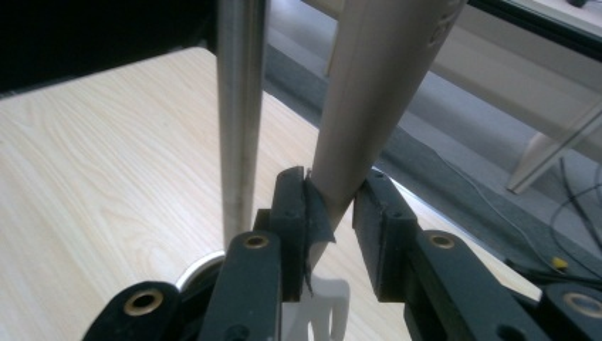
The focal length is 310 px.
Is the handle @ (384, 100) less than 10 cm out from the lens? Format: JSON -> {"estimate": true}
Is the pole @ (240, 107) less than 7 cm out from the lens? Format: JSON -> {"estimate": false}
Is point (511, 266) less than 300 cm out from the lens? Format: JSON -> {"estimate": true}
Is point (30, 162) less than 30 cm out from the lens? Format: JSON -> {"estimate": false}
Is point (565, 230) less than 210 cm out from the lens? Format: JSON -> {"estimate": true}
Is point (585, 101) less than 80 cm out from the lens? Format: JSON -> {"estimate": false}
